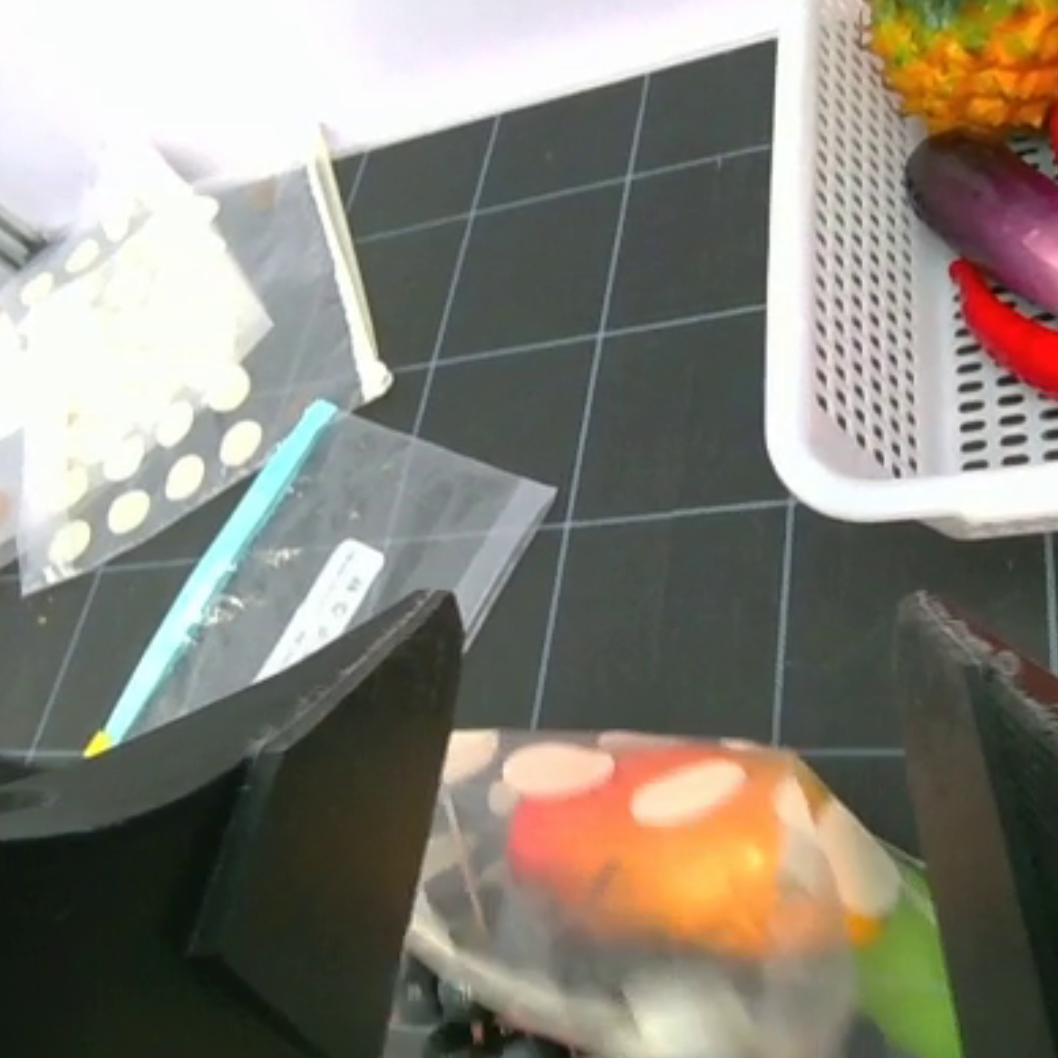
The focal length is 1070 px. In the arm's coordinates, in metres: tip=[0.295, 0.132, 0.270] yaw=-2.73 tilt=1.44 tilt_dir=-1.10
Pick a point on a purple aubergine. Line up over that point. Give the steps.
Purple aubergine: at (988, 202)
Where the gripper would land: (997, 930)
Offset right in the image ~ 0.044 m
Offset up in the image ~ 0.264 m
Image right, in the arm's axes = (cos(yaw), sin(yaw)) = (cos(-2.73), sin(-2.73)) = (-0.916, -0.400)
Image up, in the arm's axes = (-sin(yaw), cos(yaw)) = (0.400, -0.916)
Move = offset right * image right + offset up * image up = 0.044 * (-0.916, -0.400) + 0.264 * (0.400, -0.916) = (0.065, -0.259) m
Target = tip + move = (0.295, 0.132) + (0.065, -0.259) = (0.360, -0.127) m
Length of the move = sqrt(0.065**2 + (-0.259)**2) = 0.267 m
Lined up before moving (within 0.02 m)? 0.267 >= 0.02, so no
